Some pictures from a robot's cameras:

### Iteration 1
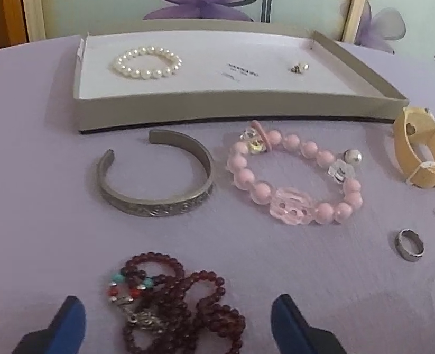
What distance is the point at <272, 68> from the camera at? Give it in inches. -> 13.1 inches
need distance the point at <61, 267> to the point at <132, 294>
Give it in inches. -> 1.5 inches
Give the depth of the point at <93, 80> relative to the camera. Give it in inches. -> 10.5 inches
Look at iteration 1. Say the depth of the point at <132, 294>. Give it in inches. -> 5.0 inches
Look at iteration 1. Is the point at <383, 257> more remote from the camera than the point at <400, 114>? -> no

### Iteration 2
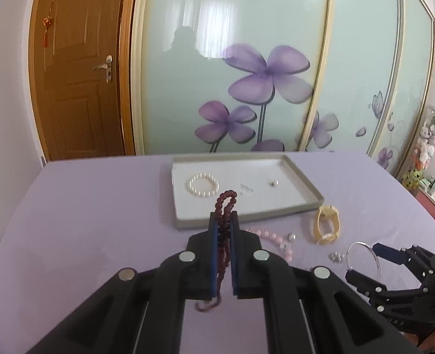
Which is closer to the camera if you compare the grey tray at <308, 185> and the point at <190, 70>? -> the grey tray at <308, 185>
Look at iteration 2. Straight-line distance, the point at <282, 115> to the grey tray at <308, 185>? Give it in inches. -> 22.2 inches
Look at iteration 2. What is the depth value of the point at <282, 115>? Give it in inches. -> 34.5 inches
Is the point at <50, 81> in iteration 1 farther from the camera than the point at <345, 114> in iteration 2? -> no
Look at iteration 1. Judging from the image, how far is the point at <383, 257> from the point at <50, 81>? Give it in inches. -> 12.0 inches
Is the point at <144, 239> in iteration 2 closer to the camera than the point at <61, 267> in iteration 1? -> no
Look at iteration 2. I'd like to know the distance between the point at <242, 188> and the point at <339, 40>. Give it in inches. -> 37.6 inches
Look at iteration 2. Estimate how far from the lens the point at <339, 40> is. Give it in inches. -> 26.7 inches
